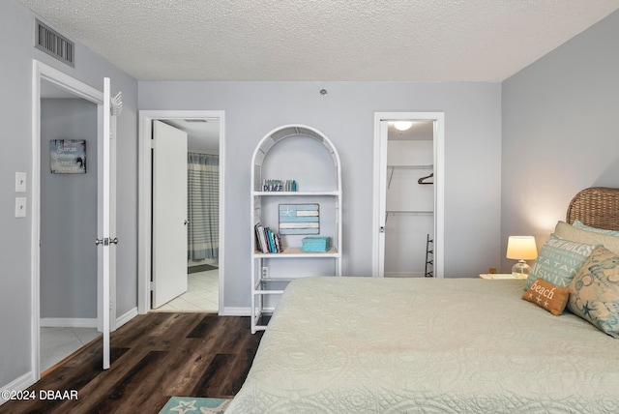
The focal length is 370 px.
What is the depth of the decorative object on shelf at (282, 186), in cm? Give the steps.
Edges: (262, 185), (297, 185)
Physical size ≈ 35.5 cm
Size in the image = 297 - 262 = 35 px
Distance from the camera = focal length × physical size / size in the image = 370 × 35.5 / 35 = 375.3 cm
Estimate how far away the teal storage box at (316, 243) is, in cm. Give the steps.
Edges: (301, 244), (330, 244)
Physical size ≈ 28.8 cm
Size in the image = 330 - 301 = 29 px
Distance from the camera = focal length × physical size / size in the image = 370 × 28.8 / 29 = 367.4 cm
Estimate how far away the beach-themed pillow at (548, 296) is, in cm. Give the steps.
Edges: (528, 287), (566, 306)
Physical size ≈ 22.4 cm
Size in the image = √((566 - 528)² + (306 - 287)²) = 42 px
Distance from the camera = focal length × physical size / size in the image = 370 × 22.4 / 42 = 197.3 cm
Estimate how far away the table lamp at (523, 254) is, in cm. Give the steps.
Edges: (522, 235), (522, 277)
Physical size ≈ 34.4 cm
Size in the image = 277 - 235 = 42 px
Distance from the camera = focal length × physical size / size in the image = 370 × 34.4 / 42 = 303.0 cm
